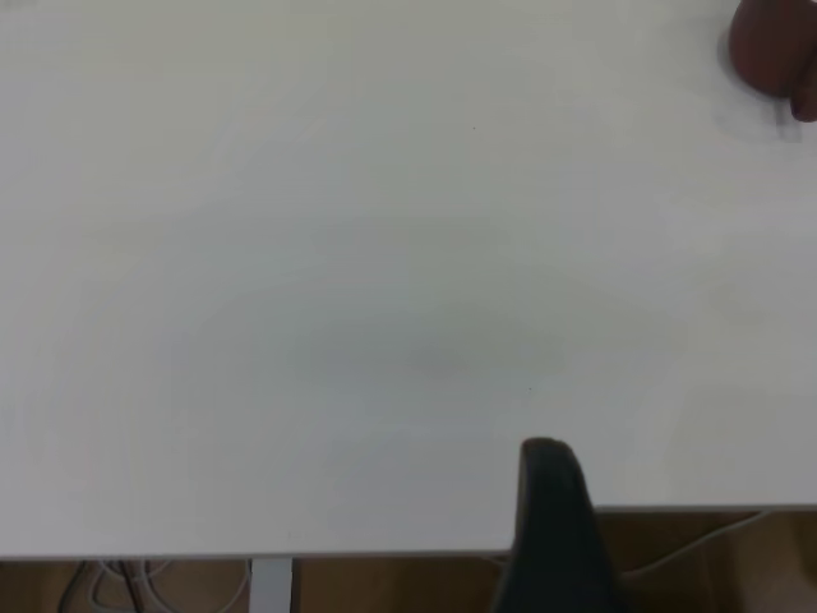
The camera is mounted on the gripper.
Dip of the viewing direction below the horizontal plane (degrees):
65
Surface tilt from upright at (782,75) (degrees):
11
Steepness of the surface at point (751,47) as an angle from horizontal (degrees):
84
